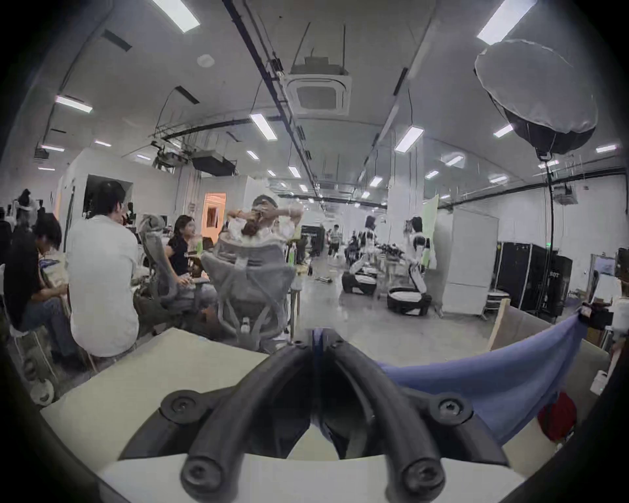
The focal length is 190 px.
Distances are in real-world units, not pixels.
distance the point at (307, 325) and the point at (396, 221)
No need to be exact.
457 cm
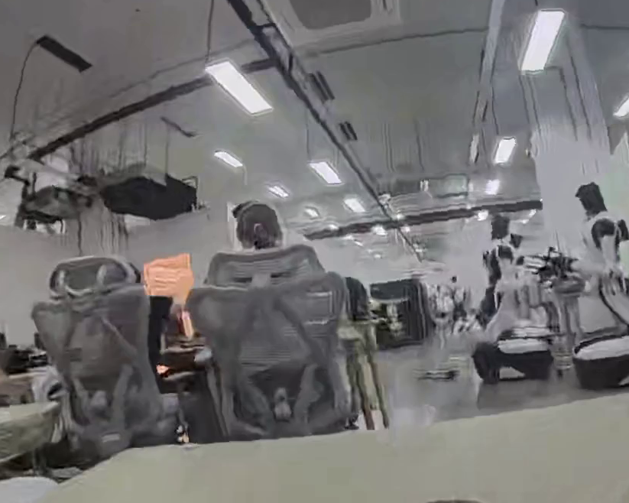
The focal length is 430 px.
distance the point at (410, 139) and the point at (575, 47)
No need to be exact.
371 cm
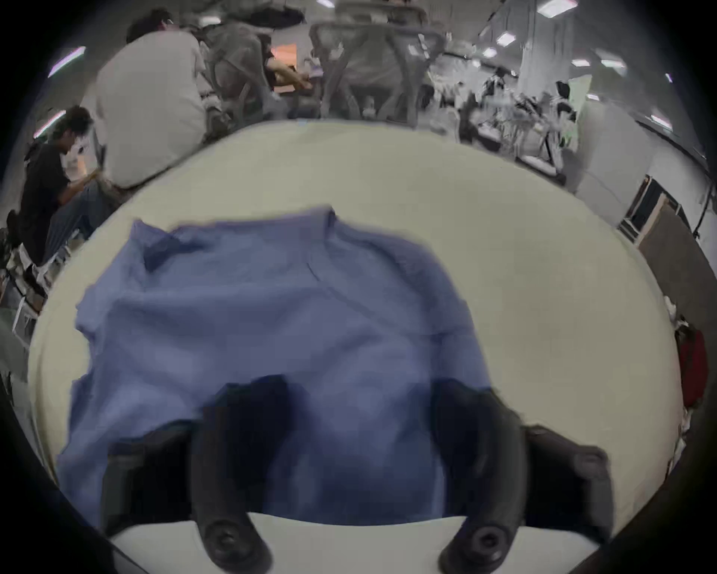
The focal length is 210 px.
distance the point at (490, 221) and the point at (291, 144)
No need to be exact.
40 cm
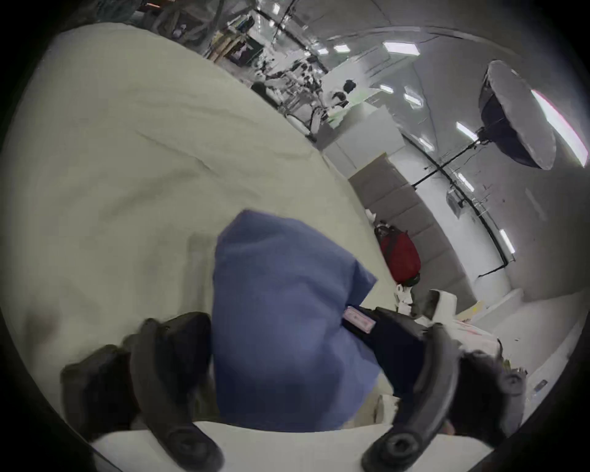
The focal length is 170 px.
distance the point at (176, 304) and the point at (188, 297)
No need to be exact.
1 cm
